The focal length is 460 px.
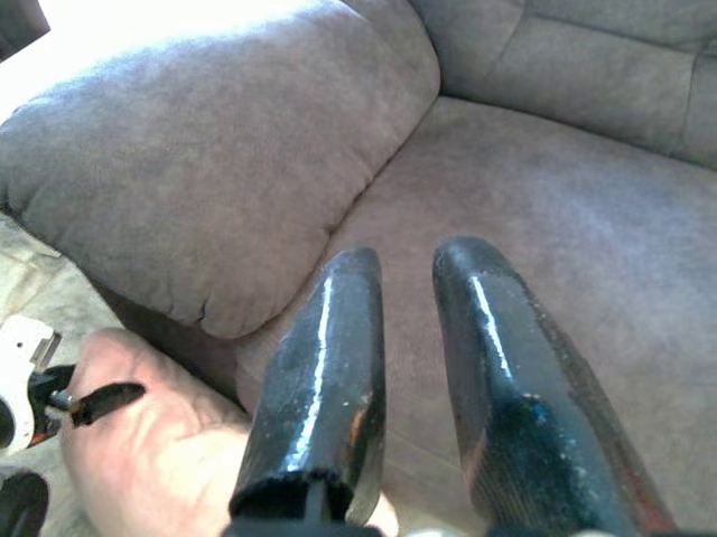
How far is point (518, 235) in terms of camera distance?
46.5 cm

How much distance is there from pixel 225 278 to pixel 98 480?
12.12 inches

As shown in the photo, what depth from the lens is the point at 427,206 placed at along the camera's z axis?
0.490 m

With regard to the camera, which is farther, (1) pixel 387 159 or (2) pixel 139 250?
(1) pixel 387 159

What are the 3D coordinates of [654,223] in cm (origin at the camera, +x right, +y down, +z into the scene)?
(32.7, -3.8, 49.9)

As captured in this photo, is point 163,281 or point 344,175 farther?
point 344,175

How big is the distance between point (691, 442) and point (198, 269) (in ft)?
1.375

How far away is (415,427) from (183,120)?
1.056 feet

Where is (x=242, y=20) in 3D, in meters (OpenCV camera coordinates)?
(-0.121, -0.247, 0.471)

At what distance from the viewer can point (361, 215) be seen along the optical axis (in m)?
0.481

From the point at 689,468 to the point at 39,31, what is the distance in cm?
121.7

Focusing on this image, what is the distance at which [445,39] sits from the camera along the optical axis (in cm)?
64.1

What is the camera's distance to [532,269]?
0.440m

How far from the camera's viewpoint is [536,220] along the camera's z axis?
1.576 ft

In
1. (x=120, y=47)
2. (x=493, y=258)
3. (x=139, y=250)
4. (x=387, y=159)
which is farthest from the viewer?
(x=387, y=159)

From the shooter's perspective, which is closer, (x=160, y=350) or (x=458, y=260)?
(x=458, y=260)

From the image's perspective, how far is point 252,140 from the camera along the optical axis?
383 mm

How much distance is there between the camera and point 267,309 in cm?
38.1

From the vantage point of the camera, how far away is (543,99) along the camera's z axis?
0.638 metres

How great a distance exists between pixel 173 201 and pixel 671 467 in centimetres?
44.5

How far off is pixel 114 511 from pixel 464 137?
59.5 cm

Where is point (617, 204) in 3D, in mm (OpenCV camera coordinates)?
(295, -61, 515)

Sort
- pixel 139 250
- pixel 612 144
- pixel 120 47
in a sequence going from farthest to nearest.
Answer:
pixel 612 144 > pixel 120 47 > pixel 139 250
